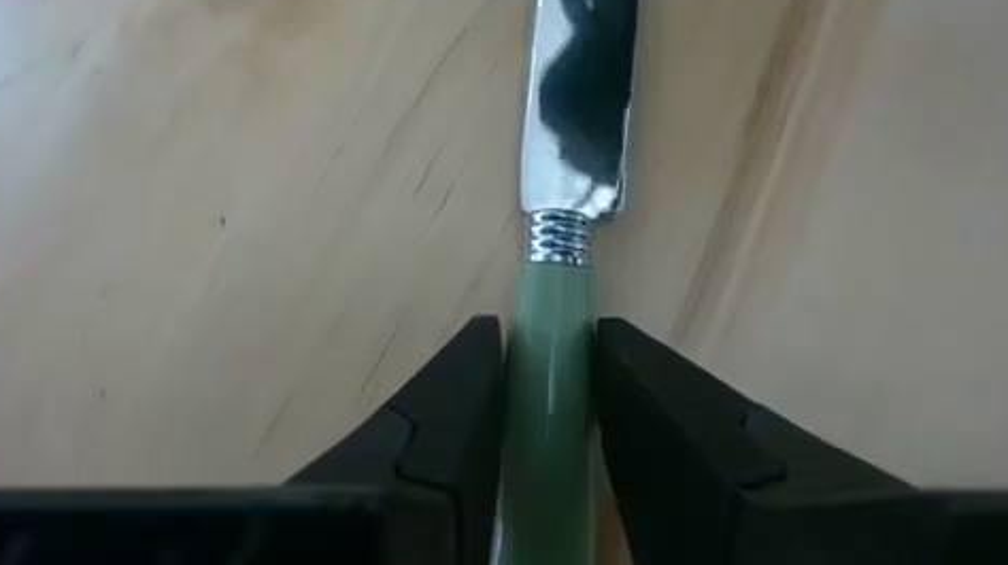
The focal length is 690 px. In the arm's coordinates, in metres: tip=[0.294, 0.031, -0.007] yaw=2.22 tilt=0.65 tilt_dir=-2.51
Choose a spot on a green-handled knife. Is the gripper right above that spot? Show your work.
Green-handled knife: at (549, 432)
Where the gripper would land: (550, 345)
Gap right in the picture ≈ -0.001 m
Gap up in the picture ≈ -0.013 m
Picture right, in the arm's axes = (cos(yaw), sin(yaw)) = (cos(2.22), sin(2.22)) = (-0.605, 0.797)
Picture up, in the arm's axes = (-sin(yaw), cos(yaw)) = (-0.797, -0.605)
Move = gap right * picture right + gap up * picture up = -0.001 * (-0.605, 0.797) + (-0.013) * (-0.797, -0.605) = (0.011, 0.007) m
Goal = tip + move = (0.294, 0.031) + (0.011, 0.007) = (0.305, 0.038) m
Distance to move = sqrt(0.011^2 + 0.007^2) = 0.013 m
Lined up (within 0.02 m)? 0.013 < 0.02, so yes
